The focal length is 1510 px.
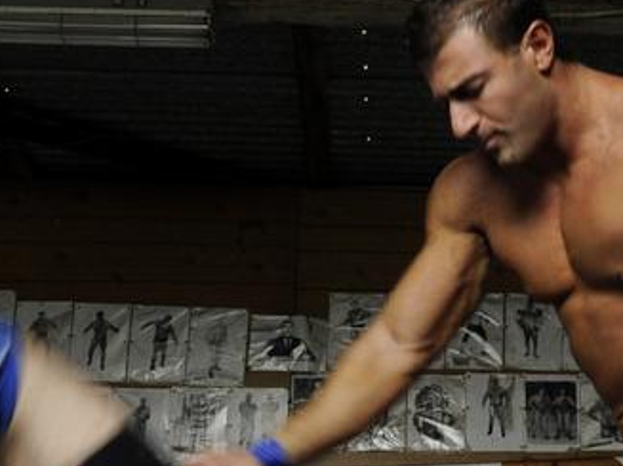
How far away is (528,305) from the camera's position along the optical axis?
217 inches

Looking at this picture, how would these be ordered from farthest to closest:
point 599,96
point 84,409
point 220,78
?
point 220,78 > point 599,96 > point 84,409

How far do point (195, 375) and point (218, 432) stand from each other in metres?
0.23

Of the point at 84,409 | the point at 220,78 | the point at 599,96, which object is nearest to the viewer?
the point at 84,409

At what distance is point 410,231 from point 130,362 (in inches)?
45.6

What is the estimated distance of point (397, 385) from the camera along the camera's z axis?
237 cm

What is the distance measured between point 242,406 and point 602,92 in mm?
3409

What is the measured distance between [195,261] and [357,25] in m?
1.59

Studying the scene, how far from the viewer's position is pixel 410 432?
17.7ft

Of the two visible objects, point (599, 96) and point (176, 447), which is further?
point (176, 447)

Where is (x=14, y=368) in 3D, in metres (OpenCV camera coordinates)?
(-0.29, 0.13, 1.48)

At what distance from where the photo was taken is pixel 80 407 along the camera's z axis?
1.49m

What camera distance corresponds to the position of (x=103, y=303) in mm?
5567

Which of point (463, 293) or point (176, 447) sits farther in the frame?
point (176, 447)

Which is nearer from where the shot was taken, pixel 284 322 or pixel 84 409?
pixel 84 409

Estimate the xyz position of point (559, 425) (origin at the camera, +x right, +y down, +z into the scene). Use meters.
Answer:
(0.87, 0.68, 5.34)

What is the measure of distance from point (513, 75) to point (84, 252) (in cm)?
377

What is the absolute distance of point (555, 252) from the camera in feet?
7.25

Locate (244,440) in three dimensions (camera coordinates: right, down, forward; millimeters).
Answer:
(-236, 737, 5339)

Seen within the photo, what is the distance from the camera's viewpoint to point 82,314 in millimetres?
5547

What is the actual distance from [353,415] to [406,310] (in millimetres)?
197

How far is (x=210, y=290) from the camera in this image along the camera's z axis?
560 cm

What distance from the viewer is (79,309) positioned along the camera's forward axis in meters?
5.56
